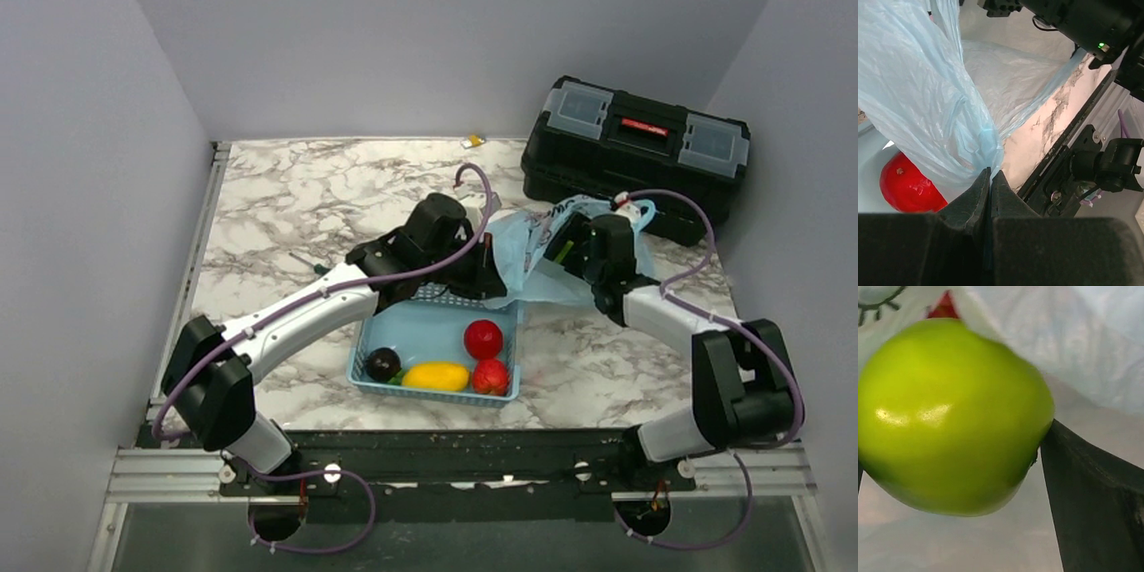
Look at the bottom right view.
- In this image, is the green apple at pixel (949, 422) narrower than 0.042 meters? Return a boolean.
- False
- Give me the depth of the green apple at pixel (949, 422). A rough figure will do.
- 11 centimeters.
